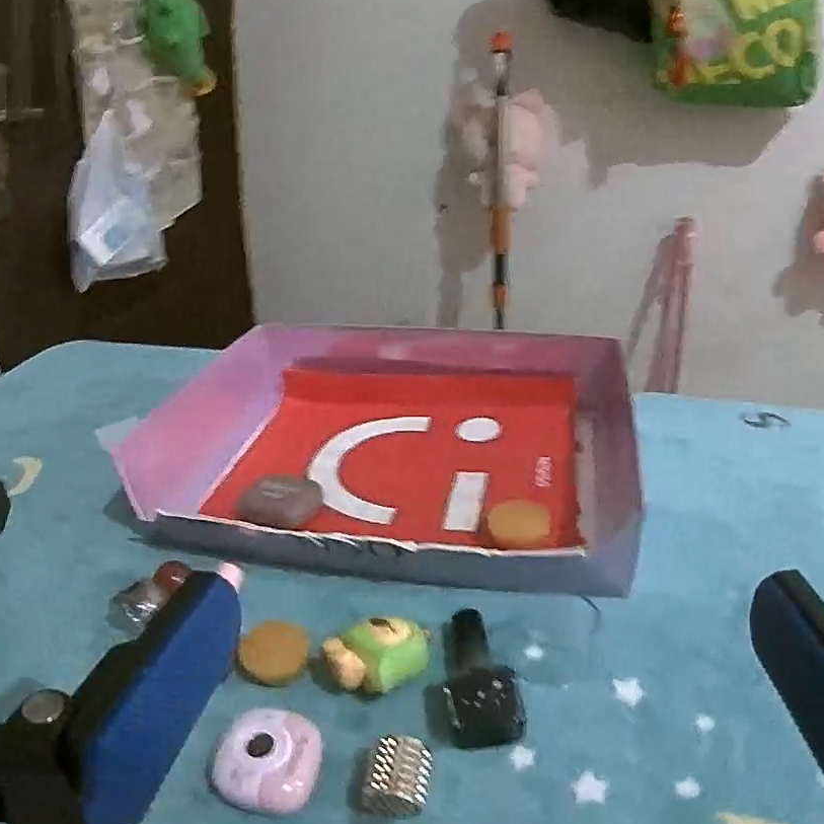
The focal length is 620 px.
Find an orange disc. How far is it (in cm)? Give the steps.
Position in the image: (519, 522)
Endpoints: (485, 523), (550, 523)
Size in pixels = 550 - 485 = 65 px
Physical size: about 3.9 cm
Depth = focal length * physical size / size in pixels = 620 * 3.9 / 65 = 37.2 cm
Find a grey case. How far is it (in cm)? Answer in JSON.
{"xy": [280, 498], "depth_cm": 37.6}
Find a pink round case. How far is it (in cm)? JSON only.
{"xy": [267, 758], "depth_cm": 21.4}
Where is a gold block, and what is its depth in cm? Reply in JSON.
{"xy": [395, 774], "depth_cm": 21.3}
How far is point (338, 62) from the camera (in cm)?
123.5
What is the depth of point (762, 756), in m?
0.23
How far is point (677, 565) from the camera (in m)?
0.36
